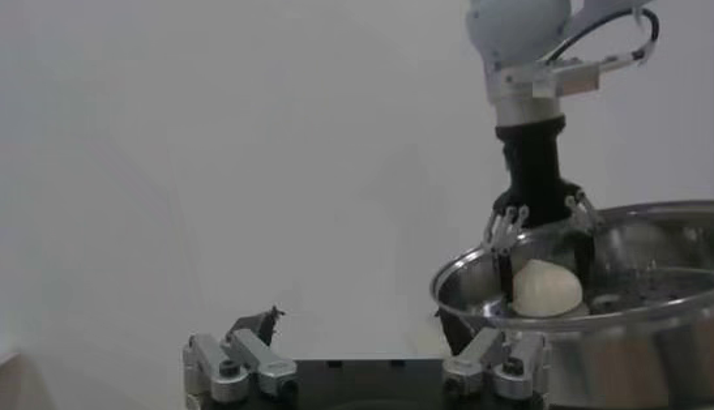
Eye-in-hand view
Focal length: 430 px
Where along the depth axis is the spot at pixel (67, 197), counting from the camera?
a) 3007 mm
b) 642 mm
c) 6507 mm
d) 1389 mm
b
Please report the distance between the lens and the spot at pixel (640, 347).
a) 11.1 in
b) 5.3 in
a
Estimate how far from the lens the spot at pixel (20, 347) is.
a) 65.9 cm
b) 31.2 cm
a
